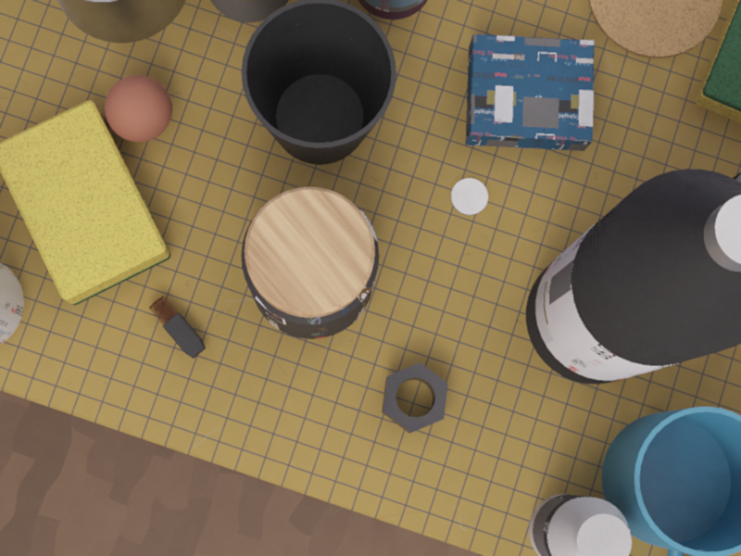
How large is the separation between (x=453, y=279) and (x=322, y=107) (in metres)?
0.14

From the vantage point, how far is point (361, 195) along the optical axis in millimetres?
830

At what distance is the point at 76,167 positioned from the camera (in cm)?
79.5

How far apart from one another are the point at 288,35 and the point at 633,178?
24.8cm

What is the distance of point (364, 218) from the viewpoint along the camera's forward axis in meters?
0.71

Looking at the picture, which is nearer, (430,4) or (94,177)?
(94,177)

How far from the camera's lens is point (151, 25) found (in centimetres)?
82.3

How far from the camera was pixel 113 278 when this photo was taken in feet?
2.60

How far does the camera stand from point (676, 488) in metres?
0.81

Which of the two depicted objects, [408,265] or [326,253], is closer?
[326,253]

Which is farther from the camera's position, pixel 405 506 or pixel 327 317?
pixel 405 506

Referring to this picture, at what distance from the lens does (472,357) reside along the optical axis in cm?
81.7

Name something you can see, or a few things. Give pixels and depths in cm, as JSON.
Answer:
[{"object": "jar", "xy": [310, 262], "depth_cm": 70.8}, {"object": "sponge", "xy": [81, 203], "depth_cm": 79.1}]

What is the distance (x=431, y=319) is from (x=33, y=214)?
26.0 centimetres

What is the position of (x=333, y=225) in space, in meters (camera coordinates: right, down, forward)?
(-0.021, -0.029, 0.712)

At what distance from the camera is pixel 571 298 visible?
670 mm

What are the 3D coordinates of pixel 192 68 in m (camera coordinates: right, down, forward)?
(-0.118, -0.139, 0.838)

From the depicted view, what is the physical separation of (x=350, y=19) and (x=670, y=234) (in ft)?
0.92
